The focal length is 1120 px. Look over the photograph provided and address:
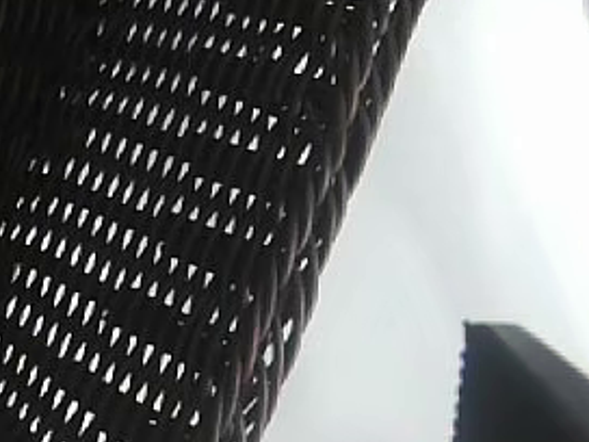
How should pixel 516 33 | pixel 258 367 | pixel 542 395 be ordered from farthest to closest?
pixel 516 33
pixel 258 367
pixel 542 395

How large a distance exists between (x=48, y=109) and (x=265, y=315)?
0.340 ft

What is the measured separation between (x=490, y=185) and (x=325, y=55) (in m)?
0.222

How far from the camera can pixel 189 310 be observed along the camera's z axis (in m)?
0.271

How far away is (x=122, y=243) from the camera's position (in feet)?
0.953

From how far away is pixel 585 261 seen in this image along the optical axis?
0.532 meters

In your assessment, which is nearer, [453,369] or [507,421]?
[507,421]

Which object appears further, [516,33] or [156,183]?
[516,33]

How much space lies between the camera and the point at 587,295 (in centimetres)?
53.8

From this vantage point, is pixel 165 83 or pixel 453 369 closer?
pixel 165 83

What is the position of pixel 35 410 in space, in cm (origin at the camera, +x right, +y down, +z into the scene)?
(-6.6, 4.8, 28.6)

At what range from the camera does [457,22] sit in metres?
0.444

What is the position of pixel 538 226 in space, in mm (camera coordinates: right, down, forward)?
(106, 2, 504)

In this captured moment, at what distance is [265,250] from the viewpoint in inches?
10.37

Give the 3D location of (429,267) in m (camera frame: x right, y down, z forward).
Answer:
(0.055, 0.019, 0.466)

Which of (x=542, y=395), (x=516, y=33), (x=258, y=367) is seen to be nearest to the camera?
(x=542, y=395)

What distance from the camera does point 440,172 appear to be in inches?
18.01

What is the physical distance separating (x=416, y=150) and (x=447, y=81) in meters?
0.030

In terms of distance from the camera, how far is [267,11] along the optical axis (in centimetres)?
28.7

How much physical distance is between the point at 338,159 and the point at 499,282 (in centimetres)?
24.7

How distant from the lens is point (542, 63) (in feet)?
1.579

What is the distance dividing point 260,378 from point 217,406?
12 millimetres

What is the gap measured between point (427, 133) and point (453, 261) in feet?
0.194
